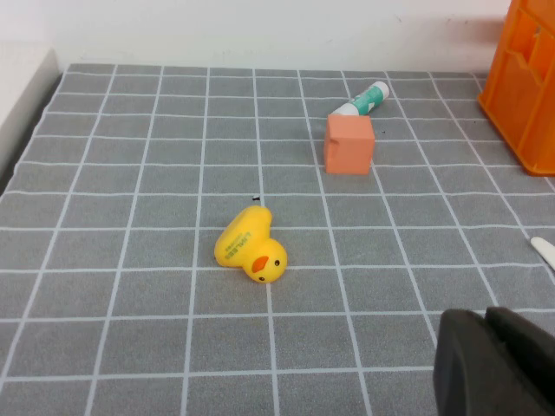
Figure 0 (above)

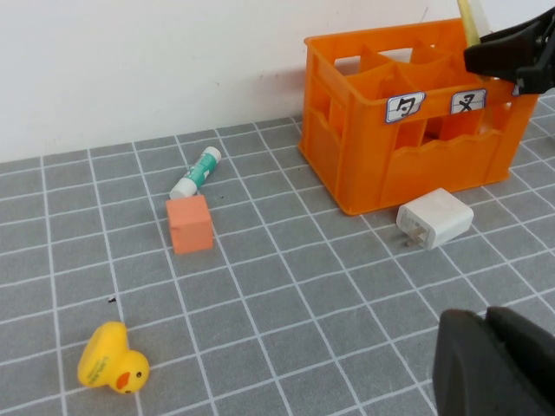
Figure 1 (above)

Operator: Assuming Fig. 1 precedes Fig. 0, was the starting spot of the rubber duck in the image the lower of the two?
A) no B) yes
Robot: B
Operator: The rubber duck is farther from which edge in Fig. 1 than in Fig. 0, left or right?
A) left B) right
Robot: B
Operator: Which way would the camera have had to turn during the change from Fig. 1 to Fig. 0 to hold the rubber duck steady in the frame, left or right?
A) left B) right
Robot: B
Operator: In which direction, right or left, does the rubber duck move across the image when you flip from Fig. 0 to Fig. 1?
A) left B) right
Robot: A
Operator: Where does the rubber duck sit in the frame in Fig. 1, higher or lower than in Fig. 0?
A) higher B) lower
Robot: B
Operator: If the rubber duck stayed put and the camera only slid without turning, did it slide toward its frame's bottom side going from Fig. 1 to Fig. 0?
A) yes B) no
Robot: A
